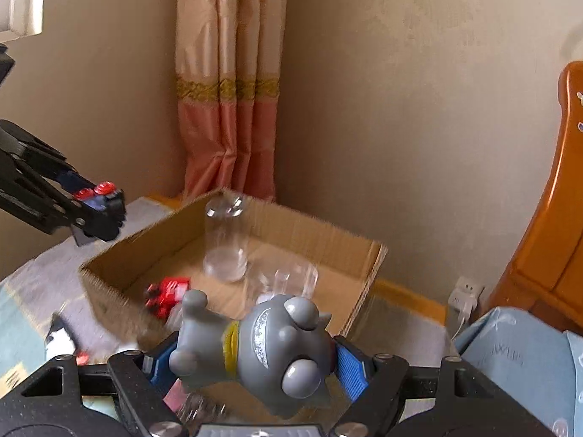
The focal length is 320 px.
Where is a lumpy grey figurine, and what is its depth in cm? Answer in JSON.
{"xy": [278, 352], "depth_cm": 10.6}
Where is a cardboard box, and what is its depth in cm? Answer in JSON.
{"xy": [170, 247], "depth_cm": 40.5}
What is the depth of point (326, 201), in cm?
97.4
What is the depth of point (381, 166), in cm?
80.9
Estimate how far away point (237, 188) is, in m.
0.80
